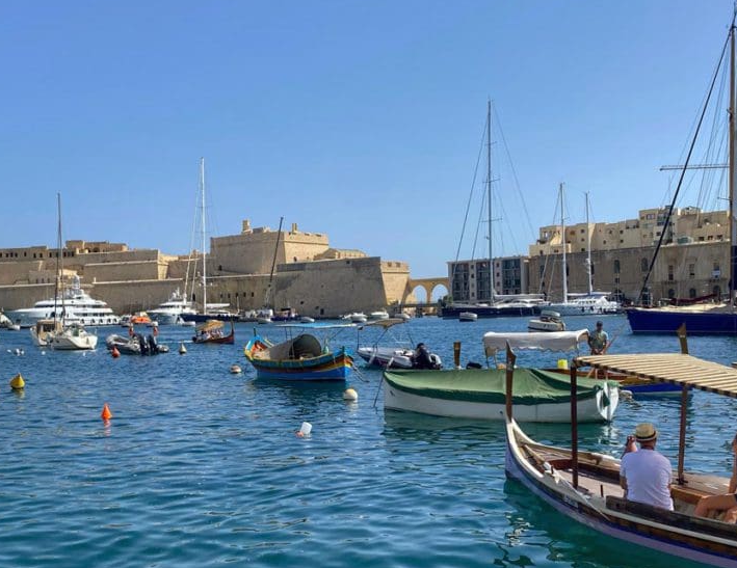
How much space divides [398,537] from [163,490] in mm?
3692

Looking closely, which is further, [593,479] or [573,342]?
[573,342]

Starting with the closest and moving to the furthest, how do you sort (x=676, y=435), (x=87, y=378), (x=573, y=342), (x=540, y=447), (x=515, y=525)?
(x=515, y=525) → (x=540, y=447) → (x=676, y=435) → (x=573, y=342) → (x=87, y=378)

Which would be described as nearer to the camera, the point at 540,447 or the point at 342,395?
the point at 540,447

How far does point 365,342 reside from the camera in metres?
46.0

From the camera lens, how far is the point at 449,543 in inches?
329

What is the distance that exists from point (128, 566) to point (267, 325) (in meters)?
70.0

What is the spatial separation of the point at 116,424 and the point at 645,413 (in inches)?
445

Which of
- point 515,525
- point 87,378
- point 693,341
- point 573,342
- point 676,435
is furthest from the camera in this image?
point 693,341

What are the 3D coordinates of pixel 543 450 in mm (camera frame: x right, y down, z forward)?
(2329, 2237, 11336)

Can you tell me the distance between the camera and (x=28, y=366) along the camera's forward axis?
36.0 m

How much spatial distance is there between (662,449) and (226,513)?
7.66m

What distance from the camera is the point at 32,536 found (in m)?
8.50

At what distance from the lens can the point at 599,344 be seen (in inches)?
869

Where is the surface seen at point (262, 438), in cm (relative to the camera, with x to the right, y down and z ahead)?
(-197, 288, 1526)

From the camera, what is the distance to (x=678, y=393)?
20.6 meters

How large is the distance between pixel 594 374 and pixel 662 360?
21.7 feet

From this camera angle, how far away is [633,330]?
4634cm

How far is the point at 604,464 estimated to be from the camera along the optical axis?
1030 cm

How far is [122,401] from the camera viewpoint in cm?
2191

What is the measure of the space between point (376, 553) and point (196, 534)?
1997 mm

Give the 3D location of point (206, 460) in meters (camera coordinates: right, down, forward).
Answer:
(-2.58, 2.81, 13.01)

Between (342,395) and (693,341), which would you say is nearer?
(342,395)
